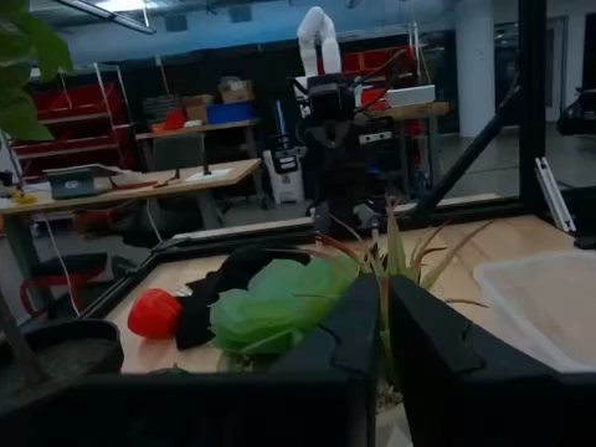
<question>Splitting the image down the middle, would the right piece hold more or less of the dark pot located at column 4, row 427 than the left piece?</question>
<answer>less</answer>
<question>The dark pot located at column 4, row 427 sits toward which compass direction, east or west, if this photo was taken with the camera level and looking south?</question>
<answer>east</answer>
